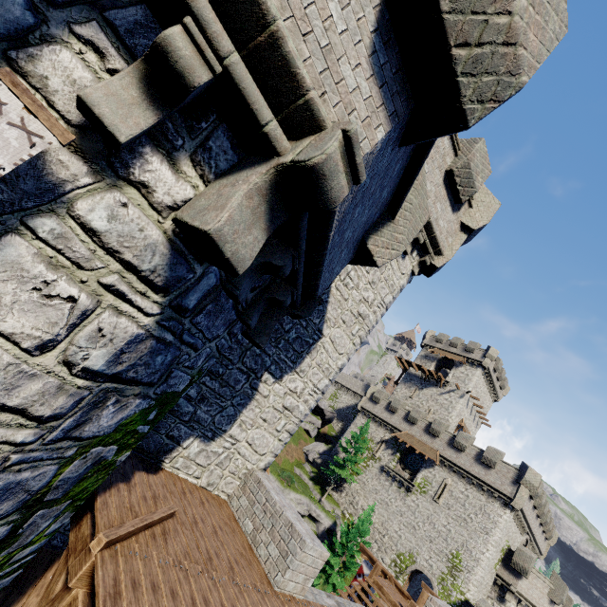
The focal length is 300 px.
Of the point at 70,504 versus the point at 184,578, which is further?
the point at 184,578

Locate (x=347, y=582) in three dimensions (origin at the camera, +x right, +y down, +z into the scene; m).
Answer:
(4.09, 25.90, 28.14)

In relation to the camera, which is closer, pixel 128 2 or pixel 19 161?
pixel 19 161

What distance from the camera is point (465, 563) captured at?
27.5 meters

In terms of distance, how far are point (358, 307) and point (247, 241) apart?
754 cm

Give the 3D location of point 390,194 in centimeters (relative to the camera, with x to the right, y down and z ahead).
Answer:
(145, -182, 508)

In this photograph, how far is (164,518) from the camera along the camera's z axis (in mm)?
5059

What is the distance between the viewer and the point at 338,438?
181 feet

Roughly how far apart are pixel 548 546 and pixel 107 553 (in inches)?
2222

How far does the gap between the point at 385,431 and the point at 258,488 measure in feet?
119

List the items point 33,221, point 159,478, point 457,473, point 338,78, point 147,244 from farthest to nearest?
point 457,473
point 159,478
point 338,78
point 147,244
point 33,221

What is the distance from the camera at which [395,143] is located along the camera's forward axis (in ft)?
11.4

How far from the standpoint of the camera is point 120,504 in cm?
469

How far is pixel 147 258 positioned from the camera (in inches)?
92.7

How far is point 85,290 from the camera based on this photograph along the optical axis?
214 cm

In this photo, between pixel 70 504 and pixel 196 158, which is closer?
pixel 196 158

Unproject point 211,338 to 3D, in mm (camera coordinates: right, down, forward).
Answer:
(-1209, 457, 4008)

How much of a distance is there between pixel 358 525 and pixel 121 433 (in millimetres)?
29897

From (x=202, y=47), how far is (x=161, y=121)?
0.56m

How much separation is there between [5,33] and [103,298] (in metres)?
1.59

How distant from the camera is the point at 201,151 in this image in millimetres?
2412

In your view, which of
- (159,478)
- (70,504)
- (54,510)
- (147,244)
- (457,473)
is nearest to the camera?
(147,244)

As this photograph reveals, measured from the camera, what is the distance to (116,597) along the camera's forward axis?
3.30 meters
